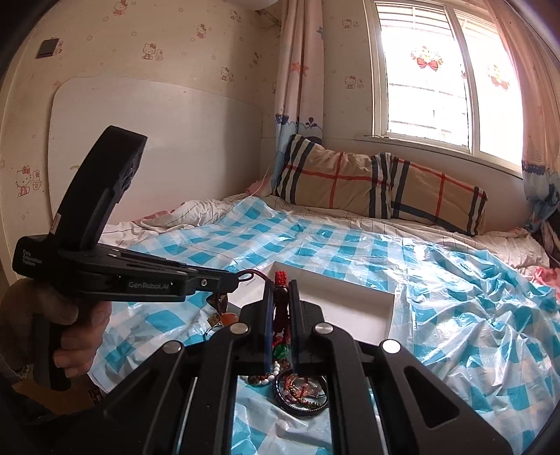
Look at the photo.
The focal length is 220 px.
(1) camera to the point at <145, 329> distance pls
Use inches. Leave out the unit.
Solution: 11.1
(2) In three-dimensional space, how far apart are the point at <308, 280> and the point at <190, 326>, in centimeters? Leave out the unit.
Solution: 27.3
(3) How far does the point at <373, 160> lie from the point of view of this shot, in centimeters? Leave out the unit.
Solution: 102.7
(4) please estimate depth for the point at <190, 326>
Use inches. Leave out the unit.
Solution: 12.2
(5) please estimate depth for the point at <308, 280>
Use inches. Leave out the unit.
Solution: 18.7
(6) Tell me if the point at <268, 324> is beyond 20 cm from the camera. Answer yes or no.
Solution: No.
